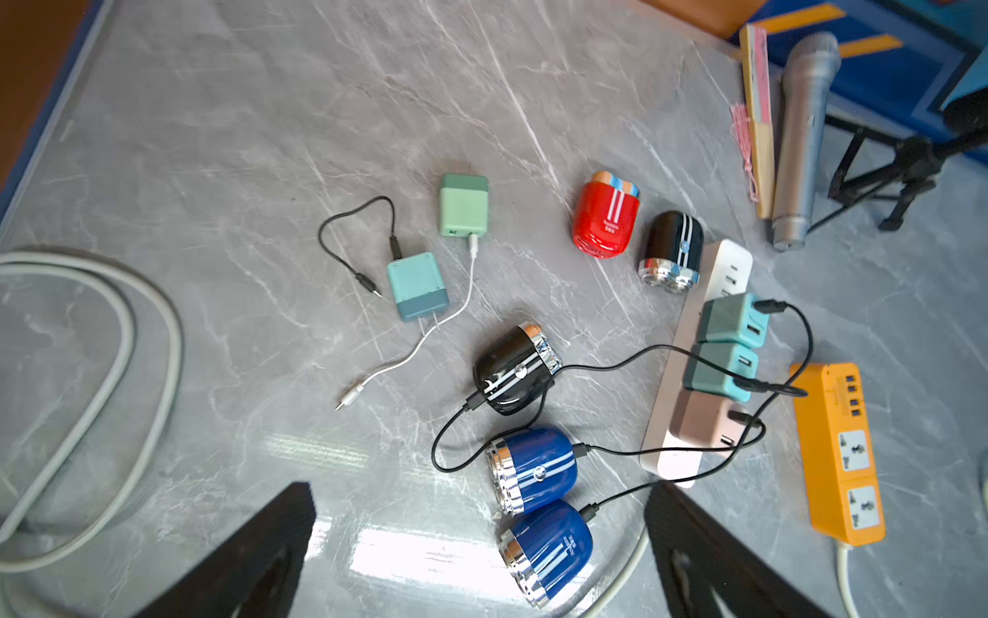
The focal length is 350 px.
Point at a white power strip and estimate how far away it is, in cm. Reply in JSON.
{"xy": [727, 262], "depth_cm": 33.9}
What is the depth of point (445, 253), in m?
0.311
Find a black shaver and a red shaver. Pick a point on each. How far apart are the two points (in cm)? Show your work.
Black shaver: at (516, 377), depth ~ 27.7 cm
Red shaver: at (603, 219), depth ~ 31.0 cm
Offset across the image ~ 15.0 cm
Depth offset = 31.0 - 27.7 = 3.3 cm
Total distance = sqrt(offset across the image**2 + depth offset**2) = sqrt(15.0**2 + 3.3**2) = 15.4 cm
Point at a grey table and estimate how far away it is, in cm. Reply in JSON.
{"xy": [213, 160], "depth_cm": 28.1}
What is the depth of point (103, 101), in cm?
27.1
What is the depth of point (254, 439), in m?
0.265
